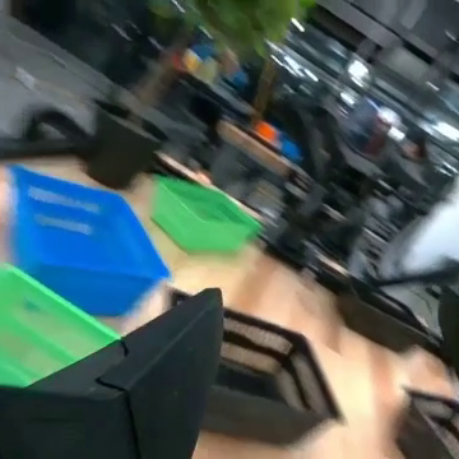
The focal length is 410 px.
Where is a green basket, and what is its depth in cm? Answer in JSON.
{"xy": [228, 228], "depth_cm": 61.4}
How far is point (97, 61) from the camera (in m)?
4.83
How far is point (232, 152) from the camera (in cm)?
221.0
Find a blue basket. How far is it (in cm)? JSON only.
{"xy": [83, 249], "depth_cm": 43.7}
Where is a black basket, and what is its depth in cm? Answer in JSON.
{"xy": [379, 318], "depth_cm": 67.3}
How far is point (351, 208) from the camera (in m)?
0.61
